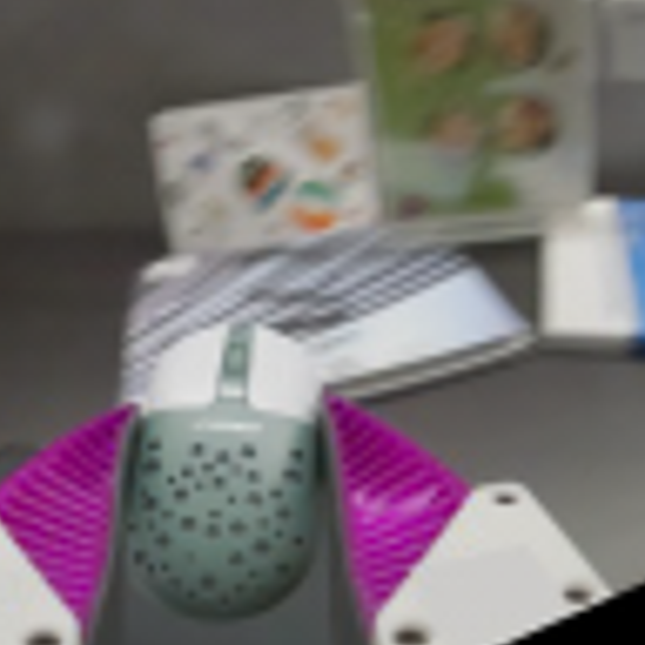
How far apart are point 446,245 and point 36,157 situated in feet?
1.598

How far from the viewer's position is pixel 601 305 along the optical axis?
444 millimetres

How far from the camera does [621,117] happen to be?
55.5 cm

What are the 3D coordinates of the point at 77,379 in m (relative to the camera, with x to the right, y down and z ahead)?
(-0.196, 0.054, 0.454)

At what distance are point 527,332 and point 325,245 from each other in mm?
222

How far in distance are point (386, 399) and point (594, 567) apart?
0.201 meters

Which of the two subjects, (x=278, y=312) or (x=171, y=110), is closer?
(x=278, y=312)

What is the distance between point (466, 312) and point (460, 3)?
0.258 meters

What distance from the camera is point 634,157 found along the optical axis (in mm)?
580

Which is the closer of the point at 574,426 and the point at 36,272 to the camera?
the point at 574,426

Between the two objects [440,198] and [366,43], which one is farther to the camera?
[440,198]

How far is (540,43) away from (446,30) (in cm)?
8.8

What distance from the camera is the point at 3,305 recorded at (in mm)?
545

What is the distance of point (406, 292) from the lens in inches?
19.82

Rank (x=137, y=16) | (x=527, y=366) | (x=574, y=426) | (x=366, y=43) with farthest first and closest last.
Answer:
(x=137, y=16) > (x=366, y=43) > (x=527, y=366) > (x=574, y=426)

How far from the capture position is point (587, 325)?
16.85 inches

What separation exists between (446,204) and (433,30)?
0.169 metres

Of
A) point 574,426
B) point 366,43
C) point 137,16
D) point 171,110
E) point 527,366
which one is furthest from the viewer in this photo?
point 171,110

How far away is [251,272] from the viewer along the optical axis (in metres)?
0.550

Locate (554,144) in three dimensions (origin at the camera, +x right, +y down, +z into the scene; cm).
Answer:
(22.4, -15.3, 50.8)

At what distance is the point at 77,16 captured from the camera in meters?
0.529

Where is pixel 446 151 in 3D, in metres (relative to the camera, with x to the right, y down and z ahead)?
(0.119, -0.153, 0.523)

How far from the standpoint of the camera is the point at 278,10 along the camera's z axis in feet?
1.708
